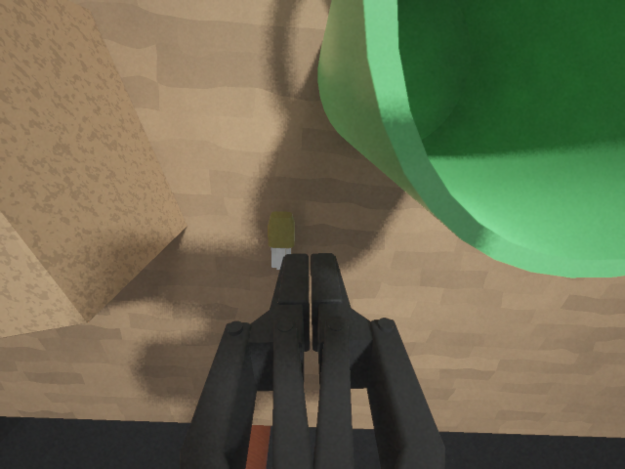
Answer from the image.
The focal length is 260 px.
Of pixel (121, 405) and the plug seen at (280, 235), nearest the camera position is the plug seen at (280, 235).
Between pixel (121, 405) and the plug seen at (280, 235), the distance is 228 mm.
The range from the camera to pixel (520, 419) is 247 mm.
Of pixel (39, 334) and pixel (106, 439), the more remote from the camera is pixel (106, 439).
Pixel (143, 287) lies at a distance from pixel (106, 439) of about 1934 mm.
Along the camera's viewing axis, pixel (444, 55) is 116 mm out.
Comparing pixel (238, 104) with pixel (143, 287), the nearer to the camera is pixel (238, 104).
